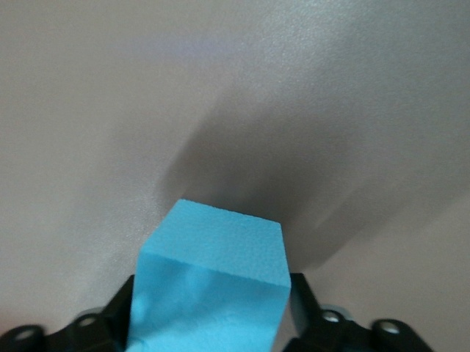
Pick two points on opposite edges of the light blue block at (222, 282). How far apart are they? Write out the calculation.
Actual span ≈ 5.8 cm
Edge pixels: (136, 273), (289, 289)
Apparent span = sqrt((289 - 136)^2 + (289 - 273)^2) = 154 px
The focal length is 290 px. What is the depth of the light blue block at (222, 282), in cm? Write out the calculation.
Depth = focal length * actual span / apparent span = 290 * 5.8 / 154 = 10.9 cm
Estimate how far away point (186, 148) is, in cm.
15.4
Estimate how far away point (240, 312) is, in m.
0.107
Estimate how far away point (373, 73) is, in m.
0.135
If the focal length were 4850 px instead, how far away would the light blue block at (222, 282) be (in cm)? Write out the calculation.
Depth = focal length * actual span / apparent span = 4850 * 5.8 / 154 = 182.7 cm
